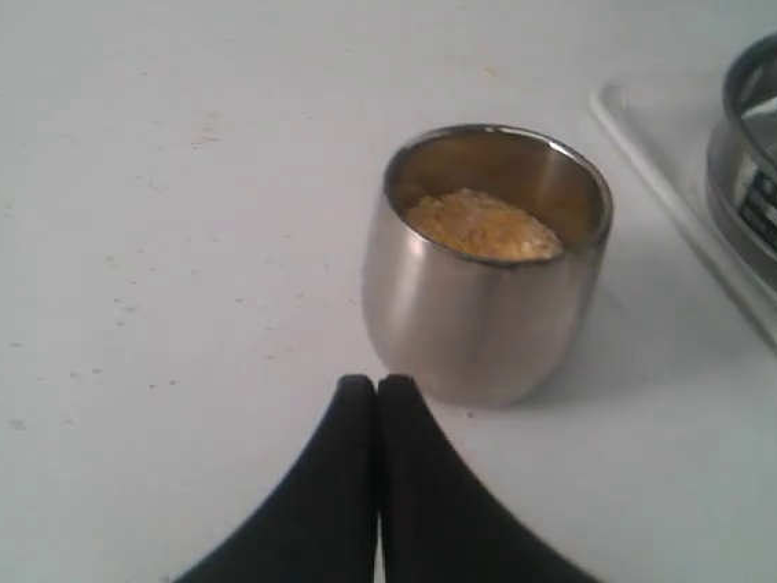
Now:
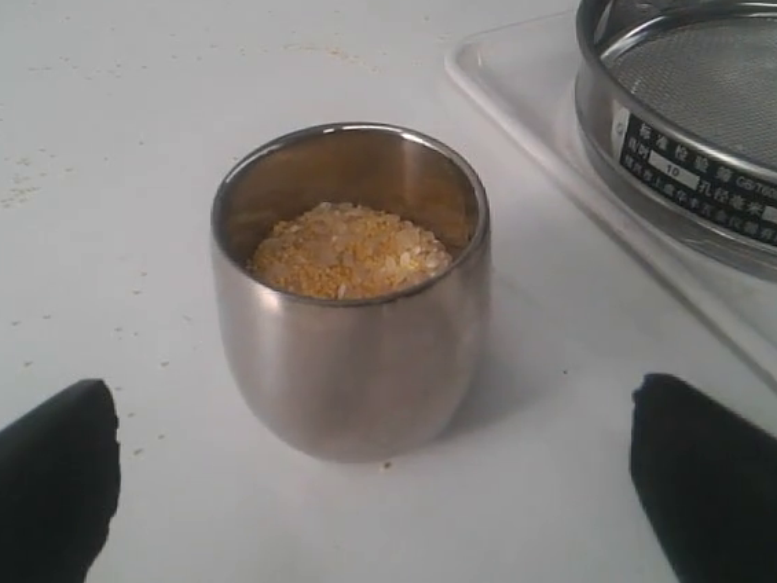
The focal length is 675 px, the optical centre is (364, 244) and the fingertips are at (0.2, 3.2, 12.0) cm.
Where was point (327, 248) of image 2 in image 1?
[461, 225]
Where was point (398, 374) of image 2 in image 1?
[503, 332]
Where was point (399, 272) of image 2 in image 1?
[519, 256]
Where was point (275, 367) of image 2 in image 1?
[407, 304]
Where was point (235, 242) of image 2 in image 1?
[393, 201]
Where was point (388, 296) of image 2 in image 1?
[511, 264]
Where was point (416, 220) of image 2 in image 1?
[541, 218]
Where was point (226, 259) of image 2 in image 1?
[389, 207]
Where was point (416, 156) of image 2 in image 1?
[557, 164]
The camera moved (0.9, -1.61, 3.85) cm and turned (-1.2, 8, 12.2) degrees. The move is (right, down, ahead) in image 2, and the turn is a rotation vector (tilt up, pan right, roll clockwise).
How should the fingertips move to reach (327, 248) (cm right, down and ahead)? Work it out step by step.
Match in image 1: (461, 225)
Lens distortion: small
Corrected for the turn = (461, 225) rotated by (1.2, -8, -12.2) degrees = (359, 201)
Disparity in y = 201 - 248 = -47 px
Pixels from centre = 201 - 244 = -43 px
Depth = (focal length × move down - pixels from centre × move ahead) / disparity = (675 × (-1.61) - (-43) × 3.85) / (-47) = (-1086.75 - (-165.55)) / (-47) = -921.2 / (-47) = 19.6 cm
Right of the camera = (x - centre x) × depth / focal length = (327 - 364) × 19.6 / 675 = -1.1 cm
Down from the camera = (y - centre y) × depth / focal length = (248 - 244) × 19.6 / 675 = 0.1 cm
Offset = (right, down, depth) - fingertips = (-1.1, 0.1, 19.6) - (0.2, 3.2, 12.0) = (-1.3, -3.1, 7.6) cm
If I closed now, would that point be between the fingertips? no
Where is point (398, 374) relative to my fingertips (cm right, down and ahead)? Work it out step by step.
Match in image 1: (503, 332)
Lens distortion: small
Corrected for the turn = (503, 332) rotated by (1.2, -8, -12.2) degrees = (421, 295)
Disparity in y = 295 - 374 = -79 px
Pixels from centre = 295 - 244 = 51 px
Depth = (focal length × move down - pixels from centre × move ahead) / disparity = (675 × (-1.61) - 51 × 3.85) / (-79) = (-1086.75 - 196.35) / (-79) = -1283.1 / (-79) = 16.2 cm
Right of the camera = (x - centre x) × depth / focal length = (398 - 364) × 16.2 / 675 = 0.8 cm
Down from the camera = (y - centre y) × depth / focal length = (374 - 244) × 16.2 / 675 = 3.1 cm
Offset = (right, down, depth) - fingertips = (0.8, 3.1, 16.2) - (0.2, 3.2, 12.0) = (0.6, -0.1, 4.2) cm
If I closed now, would that point be between the fingertips? no
